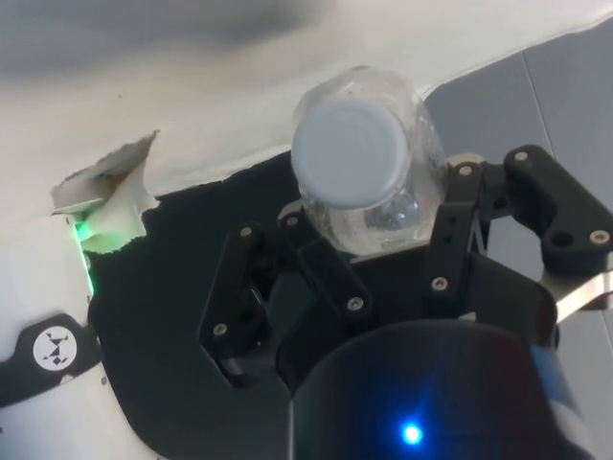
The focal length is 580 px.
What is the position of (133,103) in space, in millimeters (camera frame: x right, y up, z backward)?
(-88, 69, -295)

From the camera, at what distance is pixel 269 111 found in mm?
465

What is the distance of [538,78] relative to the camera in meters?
1.185

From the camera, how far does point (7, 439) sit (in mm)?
487

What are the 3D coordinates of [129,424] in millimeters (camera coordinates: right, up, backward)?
(-181, -187, -597)

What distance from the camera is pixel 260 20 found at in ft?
0.758

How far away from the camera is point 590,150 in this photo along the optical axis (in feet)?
3.864

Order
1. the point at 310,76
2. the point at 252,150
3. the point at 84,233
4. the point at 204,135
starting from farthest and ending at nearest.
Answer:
the point at 252,150, the point at 84,233, the point at 204,135, the point at 310,76

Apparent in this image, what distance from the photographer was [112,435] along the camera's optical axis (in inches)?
21.25

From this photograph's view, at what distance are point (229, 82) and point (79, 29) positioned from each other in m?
0.144

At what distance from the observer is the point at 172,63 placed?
25.0 cm

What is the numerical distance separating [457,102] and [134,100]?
106.1 centimetres

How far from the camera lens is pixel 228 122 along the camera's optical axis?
1.476 feet

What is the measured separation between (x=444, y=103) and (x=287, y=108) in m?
0.853

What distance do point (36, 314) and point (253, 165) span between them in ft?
1.594

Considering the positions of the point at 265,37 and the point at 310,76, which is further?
the point at 310,76

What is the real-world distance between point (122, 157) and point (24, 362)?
7.36 inches

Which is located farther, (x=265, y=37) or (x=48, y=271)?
(x=48, y=271)

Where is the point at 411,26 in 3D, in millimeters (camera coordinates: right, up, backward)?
(59, 121, -334)

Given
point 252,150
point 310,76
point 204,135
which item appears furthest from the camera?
point 252,150

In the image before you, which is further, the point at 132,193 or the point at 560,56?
the point at 560,56

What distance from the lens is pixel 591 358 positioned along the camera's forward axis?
4.008 feet

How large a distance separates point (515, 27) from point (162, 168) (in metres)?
0.348
